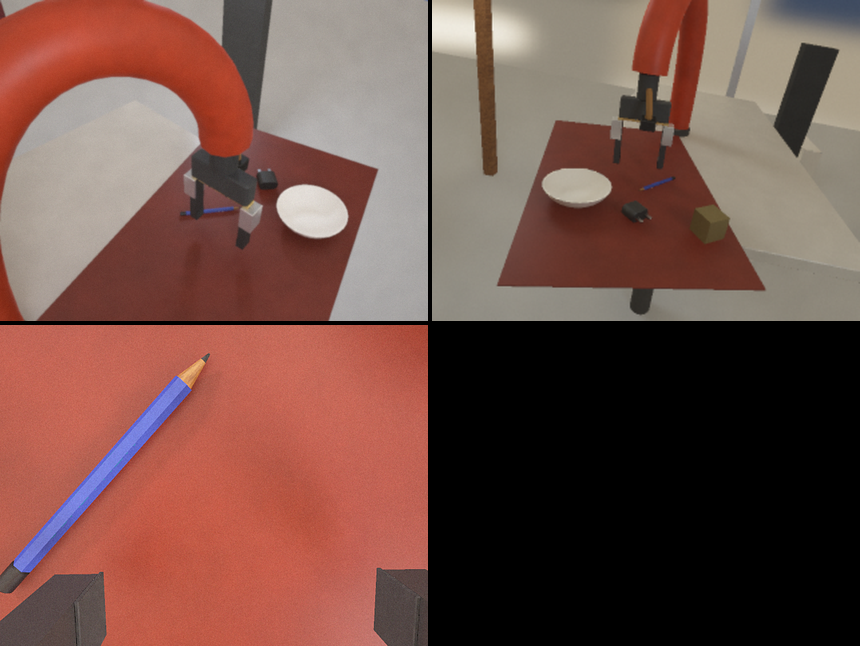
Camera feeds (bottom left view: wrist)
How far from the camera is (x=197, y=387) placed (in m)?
0.130

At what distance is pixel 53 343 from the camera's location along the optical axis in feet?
0.425

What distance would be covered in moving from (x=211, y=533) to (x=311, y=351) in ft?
0.260

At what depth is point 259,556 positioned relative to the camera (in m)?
0.136

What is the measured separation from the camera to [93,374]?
0.427ft

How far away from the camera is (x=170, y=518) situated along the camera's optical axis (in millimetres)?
135

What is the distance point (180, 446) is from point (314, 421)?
0.172 ft

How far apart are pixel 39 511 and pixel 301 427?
10.8 centimetres

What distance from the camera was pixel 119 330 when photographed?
5.06 inches

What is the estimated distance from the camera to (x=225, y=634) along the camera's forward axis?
0.456 ft

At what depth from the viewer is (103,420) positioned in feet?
0.433

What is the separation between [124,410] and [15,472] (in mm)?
49

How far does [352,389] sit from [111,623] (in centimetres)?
13.3

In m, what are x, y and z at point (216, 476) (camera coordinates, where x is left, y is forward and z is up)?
(-0.001, 0.133, 0.004)

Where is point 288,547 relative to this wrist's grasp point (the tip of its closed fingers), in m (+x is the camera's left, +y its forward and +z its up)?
(-0.020, 0.023, 0.014)

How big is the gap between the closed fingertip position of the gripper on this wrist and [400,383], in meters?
0.099

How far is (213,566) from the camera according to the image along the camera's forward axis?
0.448ft

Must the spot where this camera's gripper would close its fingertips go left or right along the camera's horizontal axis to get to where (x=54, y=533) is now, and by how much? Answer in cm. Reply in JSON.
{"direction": "left", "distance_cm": 6.9}

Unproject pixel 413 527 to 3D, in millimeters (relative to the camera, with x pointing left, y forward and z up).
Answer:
(-78, 134, -17)

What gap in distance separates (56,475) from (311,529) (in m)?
0.102

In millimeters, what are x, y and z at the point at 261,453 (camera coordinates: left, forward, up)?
(-18, 132, 12)
